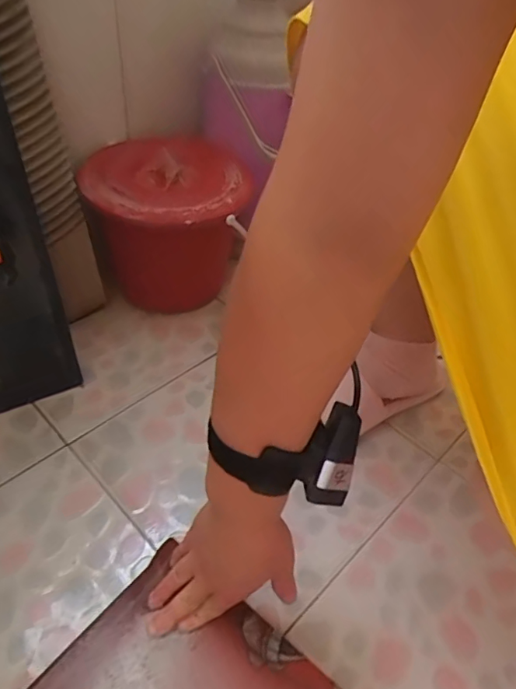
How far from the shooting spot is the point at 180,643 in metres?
0.433

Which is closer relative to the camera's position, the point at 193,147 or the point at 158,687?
the point at 158,687

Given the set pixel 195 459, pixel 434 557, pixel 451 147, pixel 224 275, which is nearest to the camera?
pixel 451 147

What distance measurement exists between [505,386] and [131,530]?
379mm

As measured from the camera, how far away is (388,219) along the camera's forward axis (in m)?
0.251

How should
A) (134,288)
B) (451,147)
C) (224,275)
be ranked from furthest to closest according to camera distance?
(224,275), (134,288), (451,147)

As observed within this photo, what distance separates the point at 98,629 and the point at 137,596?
1.59 inches

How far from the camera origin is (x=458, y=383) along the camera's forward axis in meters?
0.313

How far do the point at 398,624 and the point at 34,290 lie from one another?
1.623ft

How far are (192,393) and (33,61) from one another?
40.2 centimetres

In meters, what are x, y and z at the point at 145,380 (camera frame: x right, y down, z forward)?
(-0.144, 0.046, 0.650)

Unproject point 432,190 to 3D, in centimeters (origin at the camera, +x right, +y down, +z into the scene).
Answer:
(8.5, -7.5, 24.6)

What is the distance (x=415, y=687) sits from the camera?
427mm

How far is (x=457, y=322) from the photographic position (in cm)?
30.6

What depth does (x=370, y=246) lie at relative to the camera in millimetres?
258

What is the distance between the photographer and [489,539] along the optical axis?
1.707ft

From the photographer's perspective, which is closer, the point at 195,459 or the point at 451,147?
the point at 451,147

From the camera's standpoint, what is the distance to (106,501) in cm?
53.4

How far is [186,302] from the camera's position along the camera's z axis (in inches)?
28.78

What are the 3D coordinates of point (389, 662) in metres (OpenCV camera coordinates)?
(0.115, 0.277, 0.441)

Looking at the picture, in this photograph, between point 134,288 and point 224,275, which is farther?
point 224,275

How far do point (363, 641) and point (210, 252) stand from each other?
465 millimetres

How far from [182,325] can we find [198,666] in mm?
439
